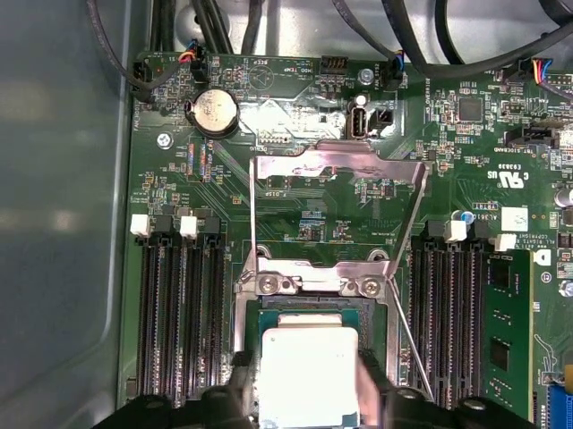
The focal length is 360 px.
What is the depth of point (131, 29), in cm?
16.6
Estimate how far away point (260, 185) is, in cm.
16.8
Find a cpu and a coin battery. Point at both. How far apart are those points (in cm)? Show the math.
Cpu: at (309, 376), depth ≈ 15.4 cm
Coin battery: at (213, 111), depth ≈ 16.3 cm
Gap across the image ≈ 12.6 cm
Depth gap = 16.3 - 15.4 = 0.9 cm
Total distance = √(gap across the image² + depth gap²) = √(12.6² + 0.9²) = 12.6 cm
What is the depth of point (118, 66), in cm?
14.0
